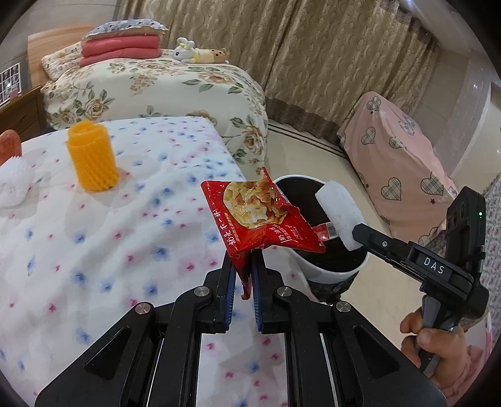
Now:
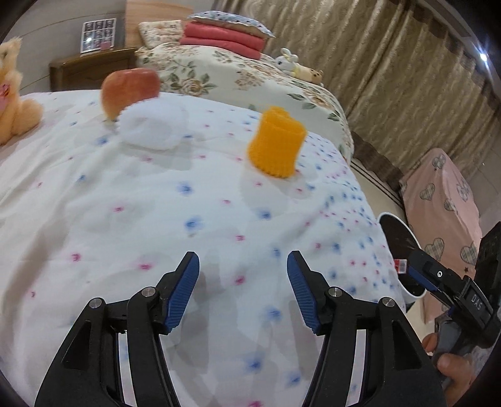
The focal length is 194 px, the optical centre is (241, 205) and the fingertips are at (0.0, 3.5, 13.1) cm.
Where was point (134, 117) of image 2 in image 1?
out of view
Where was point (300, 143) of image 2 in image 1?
[107, 148]
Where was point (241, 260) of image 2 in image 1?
[55, 288]
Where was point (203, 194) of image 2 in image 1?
[38, 234]
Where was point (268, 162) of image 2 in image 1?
[88, 181]
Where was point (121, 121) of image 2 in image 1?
out of view
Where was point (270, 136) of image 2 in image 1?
[76, 157]
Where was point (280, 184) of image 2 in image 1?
[104, 197]
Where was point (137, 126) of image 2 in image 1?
[2, 190]
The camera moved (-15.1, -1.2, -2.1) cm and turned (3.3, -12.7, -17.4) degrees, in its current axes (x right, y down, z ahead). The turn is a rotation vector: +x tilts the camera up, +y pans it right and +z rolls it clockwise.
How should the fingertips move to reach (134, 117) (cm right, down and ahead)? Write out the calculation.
In image 1: out of view, so can't triangulate
Estimated depth ≈ 17.0 cm
Right of the camera ≈ -11.5 cm
Down from the camera ≈ -9.6 cm
From the fingertips = (right, down, depth) - fingertips = (-11.5, -9.6, 17.0) - (0.0, 3.5, 13.1) = (-11.5, -13.1, 3.9) cm
Between the fingers? no
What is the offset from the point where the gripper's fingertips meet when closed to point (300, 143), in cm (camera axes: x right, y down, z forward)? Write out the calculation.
In image 1: (107, 148)
Lens distortion: too large to triangulate
Estimated depth ≈ 20.3 cm
Right of the camera ≈ 6.6 cm
Down from the camera ≈ -7.0 cm
From the fingertips = (right, down, depth) - fingertips = (6.6, -7.0, 20.3) - (0.0, 3.5, 13.1) = (6.6, -10.5, 7.2) cm
Between the fingers? no
